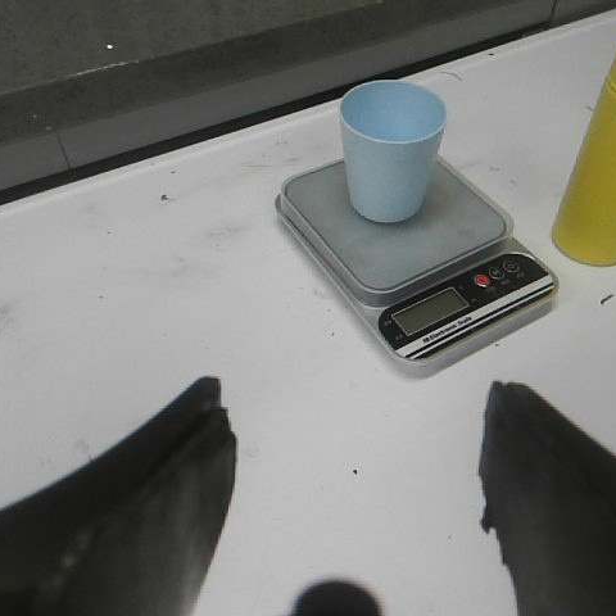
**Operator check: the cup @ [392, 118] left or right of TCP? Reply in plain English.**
Right, I think.

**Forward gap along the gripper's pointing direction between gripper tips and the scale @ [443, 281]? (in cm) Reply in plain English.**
Close to 33.2 centimeters.

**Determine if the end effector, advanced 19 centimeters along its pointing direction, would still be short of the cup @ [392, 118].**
Yes.

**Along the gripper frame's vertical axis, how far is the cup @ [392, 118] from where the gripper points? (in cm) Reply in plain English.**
That's 2.1 centimeters up, gripper frame.

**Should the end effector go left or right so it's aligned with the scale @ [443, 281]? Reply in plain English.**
Right, that's it.

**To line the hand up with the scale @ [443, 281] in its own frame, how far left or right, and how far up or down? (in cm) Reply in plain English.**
Move 6.2 centimeters right and 8.9 centimeters down.

